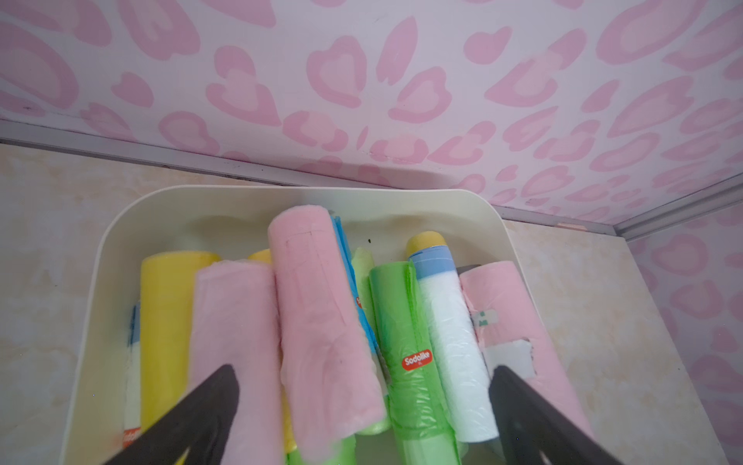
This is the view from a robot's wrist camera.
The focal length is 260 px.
[request] Is a small leftward camera yaw a good way to centre the pink trash-bag roll at <236, 310>?
[reply] Yes
[request] To blur out the pink trash-bag roll at <236, 310> for privacy, which half of the image should I blur, right or left?
[reply] Left
